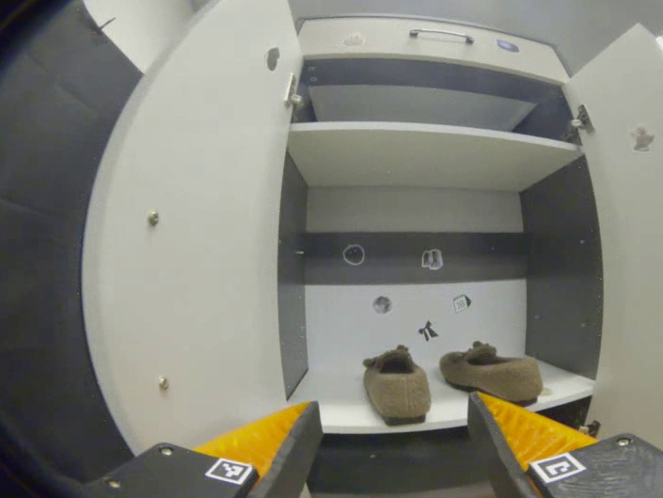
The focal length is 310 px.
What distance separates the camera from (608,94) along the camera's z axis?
27.6 cm

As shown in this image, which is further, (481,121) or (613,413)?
(481,121)

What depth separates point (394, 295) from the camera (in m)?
0.589

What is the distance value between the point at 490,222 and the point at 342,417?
53.1 cm

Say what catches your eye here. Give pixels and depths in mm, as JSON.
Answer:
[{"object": "white shoe cabinet", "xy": [432, 152], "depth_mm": 458}]

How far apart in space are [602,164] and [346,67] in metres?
0.497

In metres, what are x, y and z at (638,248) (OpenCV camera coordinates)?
(0.438, -0.001, 0.266)

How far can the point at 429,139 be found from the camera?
0.418 metres

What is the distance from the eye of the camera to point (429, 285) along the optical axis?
1.920 feet

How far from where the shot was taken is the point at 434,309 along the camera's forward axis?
578 millimetres

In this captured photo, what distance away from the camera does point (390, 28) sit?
0.418 m

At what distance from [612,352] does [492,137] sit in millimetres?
444

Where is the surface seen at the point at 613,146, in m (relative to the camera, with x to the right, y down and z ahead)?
(0.443, -0.195, 0.297)

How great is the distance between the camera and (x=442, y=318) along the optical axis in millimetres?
573

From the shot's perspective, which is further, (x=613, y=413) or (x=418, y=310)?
(x=418, y=310)

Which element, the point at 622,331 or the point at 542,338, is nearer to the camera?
the point at 622,331

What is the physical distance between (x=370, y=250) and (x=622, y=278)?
476 mm

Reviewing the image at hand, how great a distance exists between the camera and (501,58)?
0.380 m
